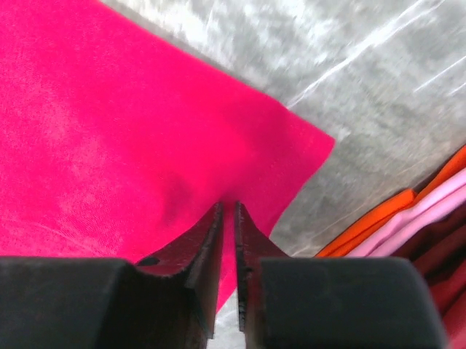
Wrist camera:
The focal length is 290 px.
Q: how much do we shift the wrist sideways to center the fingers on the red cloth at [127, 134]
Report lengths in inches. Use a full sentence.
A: Lining my fingers up with the red cloth at [127, 134] takes a sideways move of 1.8 in left.
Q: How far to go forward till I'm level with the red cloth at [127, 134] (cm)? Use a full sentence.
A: The forward distance from the fingertips along the gripper's pointing direction to the red cloth at [127, 134] is 1.4 cm.
